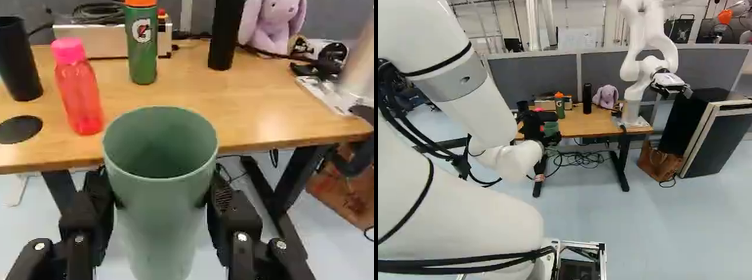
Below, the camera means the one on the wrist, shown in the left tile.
What is the maximum extent of the pink bottle at (80, 92)? Answer: About 17.2cm
Please compare the wooden table at (251, 110) and the pink bottle at (80, 92) and say which is nearer to the camera. Answer: The pink bottle
open gripper how much for the pink bottle at (80, 92)? Answer: About 6.5cm
